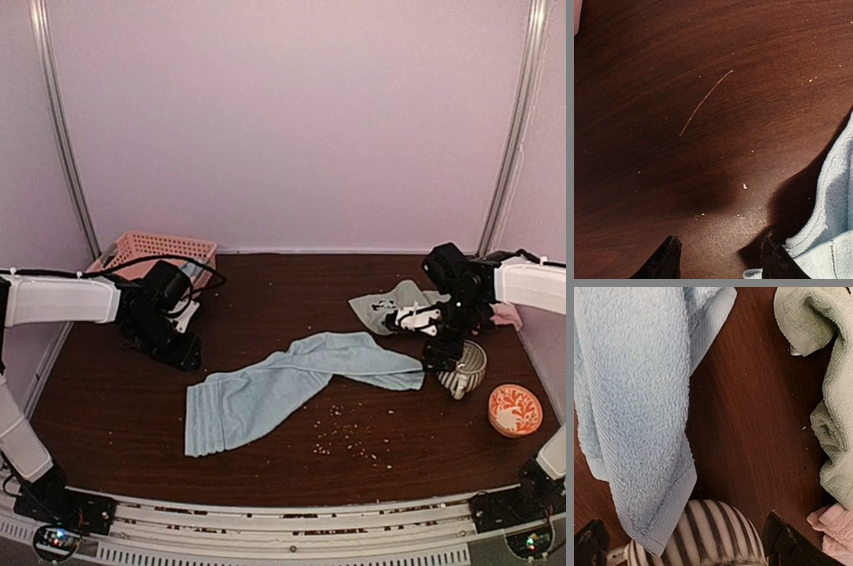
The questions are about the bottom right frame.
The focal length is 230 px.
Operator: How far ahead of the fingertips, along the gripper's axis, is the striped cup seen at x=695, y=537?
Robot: 19 millimetres
